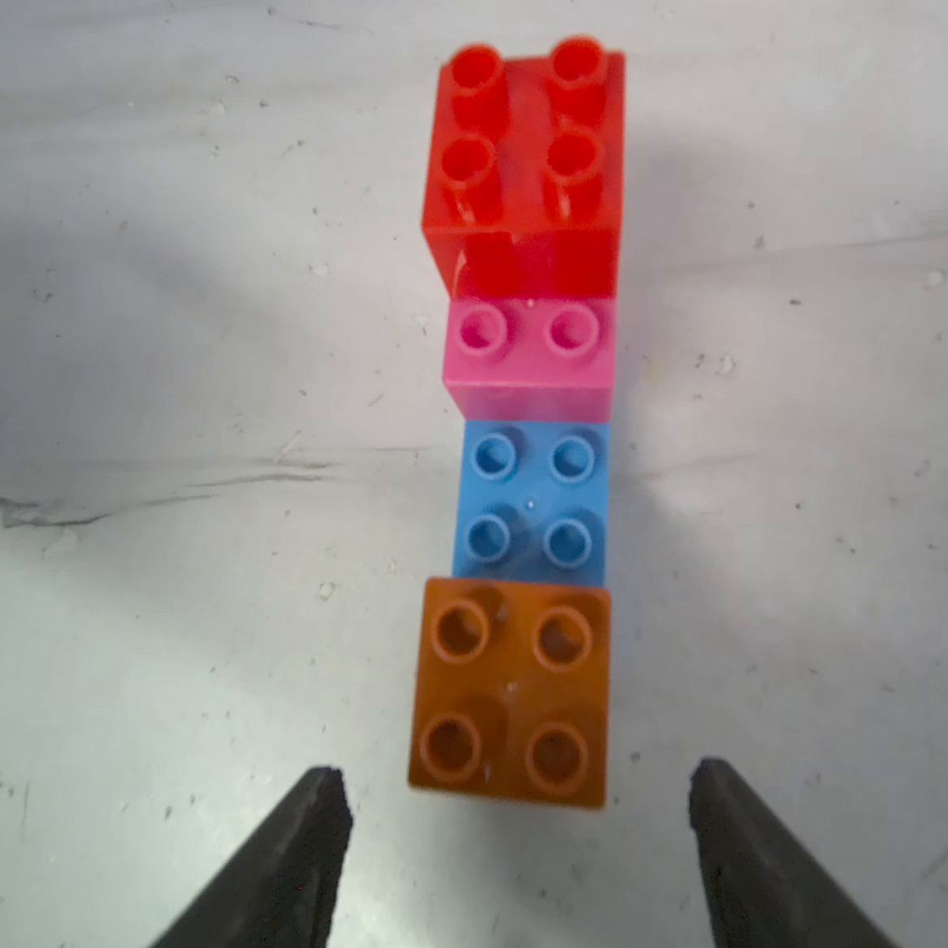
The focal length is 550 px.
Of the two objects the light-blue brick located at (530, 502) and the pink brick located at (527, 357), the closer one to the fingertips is the light-blue brick.
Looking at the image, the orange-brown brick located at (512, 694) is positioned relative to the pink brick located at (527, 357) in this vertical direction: down.
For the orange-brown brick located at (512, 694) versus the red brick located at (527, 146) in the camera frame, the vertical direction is down.
